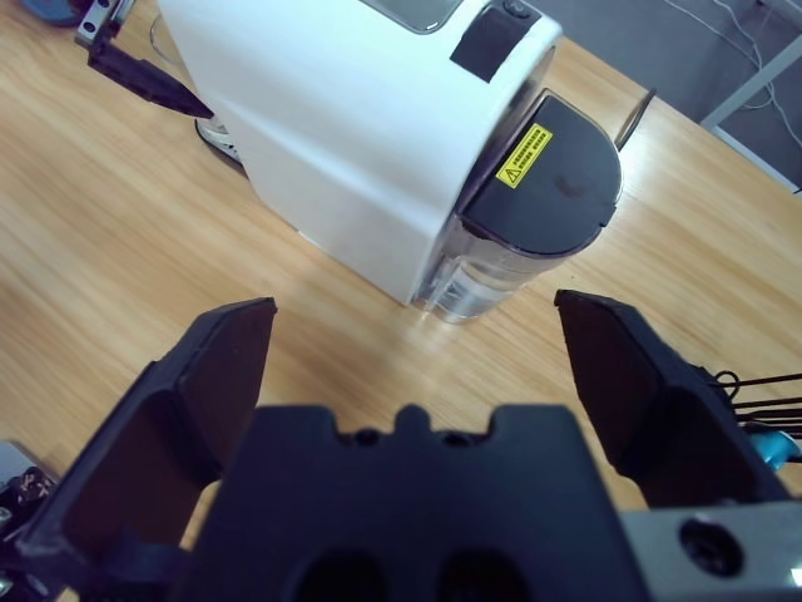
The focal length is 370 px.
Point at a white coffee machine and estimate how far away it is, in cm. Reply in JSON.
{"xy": [377, 116], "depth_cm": 17.4}
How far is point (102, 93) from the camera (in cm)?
36.7
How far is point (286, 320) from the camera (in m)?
0.336
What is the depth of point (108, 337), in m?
0.310
